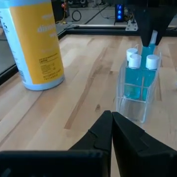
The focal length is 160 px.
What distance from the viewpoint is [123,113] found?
1.090ft

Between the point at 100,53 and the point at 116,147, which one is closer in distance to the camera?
the point at 116,147

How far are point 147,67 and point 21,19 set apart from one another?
10.20 inches

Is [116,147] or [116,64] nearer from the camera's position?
[116,147]

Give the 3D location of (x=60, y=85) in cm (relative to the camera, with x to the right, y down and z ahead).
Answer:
(-7.5, -0.7, 43.3)

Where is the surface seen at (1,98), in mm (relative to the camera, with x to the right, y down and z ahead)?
(-223, 26, 419)

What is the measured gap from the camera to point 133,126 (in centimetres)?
8.0

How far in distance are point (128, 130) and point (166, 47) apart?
0.592 metres

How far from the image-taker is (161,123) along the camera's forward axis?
0.301 m

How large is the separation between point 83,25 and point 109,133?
2.741ft

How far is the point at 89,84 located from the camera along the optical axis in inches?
16.69

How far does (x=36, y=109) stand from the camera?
1.221ft

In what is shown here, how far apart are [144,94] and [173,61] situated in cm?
23.9

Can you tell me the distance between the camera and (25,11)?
0.302 meters

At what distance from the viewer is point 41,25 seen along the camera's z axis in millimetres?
326

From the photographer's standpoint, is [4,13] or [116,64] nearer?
[4,13]

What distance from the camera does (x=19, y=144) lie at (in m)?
0.307
